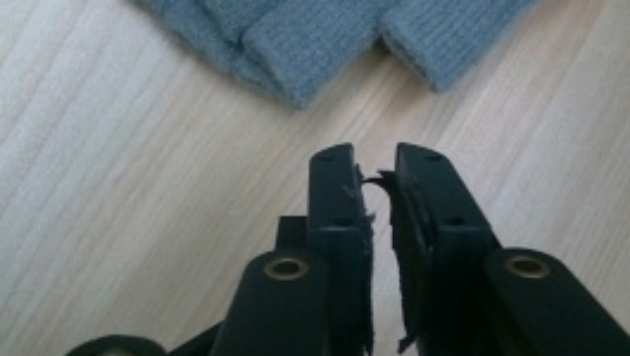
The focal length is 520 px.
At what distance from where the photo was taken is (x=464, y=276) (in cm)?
7.9

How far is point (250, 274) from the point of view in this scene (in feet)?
0.245

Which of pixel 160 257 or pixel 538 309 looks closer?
pixel 538 309

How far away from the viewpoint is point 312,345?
0.061 meters

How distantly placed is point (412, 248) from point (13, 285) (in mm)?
116

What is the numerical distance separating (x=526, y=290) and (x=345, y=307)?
29 millimetres

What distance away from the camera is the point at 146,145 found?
0.154 metres

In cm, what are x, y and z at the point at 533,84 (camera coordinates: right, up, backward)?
(7.5, 3.2, -17.4)

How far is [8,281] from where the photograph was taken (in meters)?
0.145

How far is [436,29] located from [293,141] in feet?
0.177

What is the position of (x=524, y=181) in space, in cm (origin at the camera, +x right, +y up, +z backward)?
(7.0, -0.1, -16.9)

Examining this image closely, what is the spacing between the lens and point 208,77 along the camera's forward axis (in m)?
0.159

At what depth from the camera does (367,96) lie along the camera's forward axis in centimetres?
16.5

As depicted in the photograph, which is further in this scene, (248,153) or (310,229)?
(248,153)

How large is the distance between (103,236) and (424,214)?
4.00 inches

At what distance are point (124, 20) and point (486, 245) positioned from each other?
0.129 metres

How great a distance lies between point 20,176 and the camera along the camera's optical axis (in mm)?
149

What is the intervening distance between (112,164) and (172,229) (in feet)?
0.083

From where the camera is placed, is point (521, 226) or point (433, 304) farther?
point (521, 226)

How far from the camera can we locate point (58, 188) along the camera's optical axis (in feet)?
0.491

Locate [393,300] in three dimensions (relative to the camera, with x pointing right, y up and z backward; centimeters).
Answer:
(2.4, -3.8, -15.8)
